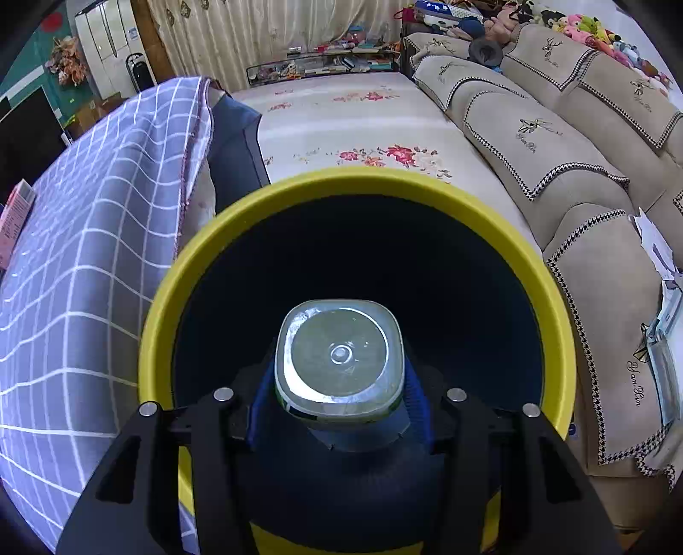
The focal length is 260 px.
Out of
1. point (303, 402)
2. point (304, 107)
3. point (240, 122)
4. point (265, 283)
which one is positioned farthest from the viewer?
point (304, 107)

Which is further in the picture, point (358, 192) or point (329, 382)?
point (358, 192)

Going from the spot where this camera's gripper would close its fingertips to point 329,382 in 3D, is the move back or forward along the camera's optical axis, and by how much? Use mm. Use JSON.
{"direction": "back", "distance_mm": 38}

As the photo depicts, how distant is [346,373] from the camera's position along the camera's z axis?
0.093 meters

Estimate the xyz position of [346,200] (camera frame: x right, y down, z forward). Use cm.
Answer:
(0.5, -5.3, 16.8)

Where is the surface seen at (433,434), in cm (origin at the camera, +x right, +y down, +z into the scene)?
(2.6, 4.4, 6.1)

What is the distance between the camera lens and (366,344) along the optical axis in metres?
0.100

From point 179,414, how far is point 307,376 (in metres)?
0.050

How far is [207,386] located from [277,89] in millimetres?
2099

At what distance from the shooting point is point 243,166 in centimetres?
36.2

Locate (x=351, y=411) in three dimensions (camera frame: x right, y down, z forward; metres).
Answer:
(0.005, 0.047, 0.086)

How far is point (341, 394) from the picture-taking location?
8.9cm

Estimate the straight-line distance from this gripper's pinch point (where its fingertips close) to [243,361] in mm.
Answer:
97

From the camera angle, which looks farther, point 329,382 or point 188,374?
point 188,374

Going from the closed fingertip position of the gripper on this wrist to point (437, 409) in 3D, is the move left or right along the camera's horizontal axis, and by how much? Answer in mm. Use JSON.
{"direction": "right", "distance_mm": 30}

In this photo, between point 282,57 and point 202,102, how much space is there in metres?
2.344

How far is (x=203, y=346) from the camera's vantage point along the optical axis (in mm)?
146

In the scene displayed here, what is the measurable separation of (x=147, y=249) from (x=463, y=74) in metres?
1.453

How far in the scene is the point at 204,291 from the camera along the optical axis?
0.482ft

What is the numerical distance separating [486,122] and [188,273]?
3.656ft

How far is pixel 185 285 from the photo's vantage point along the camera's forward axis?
0.440 feet

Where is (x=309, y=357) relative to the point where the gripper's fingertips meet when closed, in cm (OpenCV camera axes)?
(-1.2, -0.7, -3.2)

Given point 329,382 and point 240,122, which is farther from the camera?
point 240,122

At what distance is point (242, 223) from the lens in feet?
0.506

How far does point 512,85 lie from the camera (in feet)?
2.915

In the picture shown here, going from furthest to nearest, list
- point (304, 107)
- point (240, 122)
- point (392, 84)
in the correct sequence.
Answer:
point (392, 84) > point (304, 107) > point (240, 122)

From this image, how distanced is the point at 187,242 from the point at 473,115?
1168 millimetres
